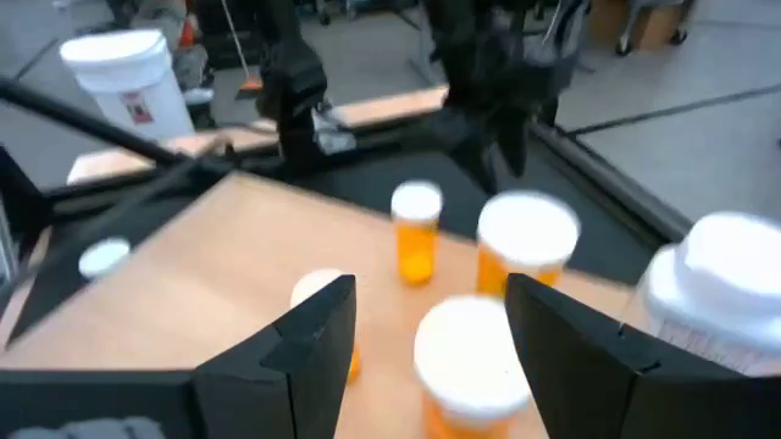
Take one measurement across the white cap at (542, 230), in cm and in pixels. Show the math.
Physical size ≈ 4.5 cm
Endpoints: (479, 224), (578, 234)
Size in the image = √((578 - 479)² + (234 - 224)²) = 100 px
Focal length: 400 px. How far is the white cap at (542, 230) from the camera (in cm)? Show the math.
Depth = focal length · physical size / size in the image = 400 · 4.5 / 100 = 18.0 cm
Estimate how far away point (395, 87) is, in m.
2.787
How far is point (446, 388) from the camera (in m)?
0.131
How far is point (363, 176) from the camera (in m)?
0.584
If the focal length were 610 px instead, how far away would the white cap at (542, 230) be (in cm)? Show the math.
Depth = focal length · physical size / size in the image = 610 · 4.5 / 100 = 27.4 cm
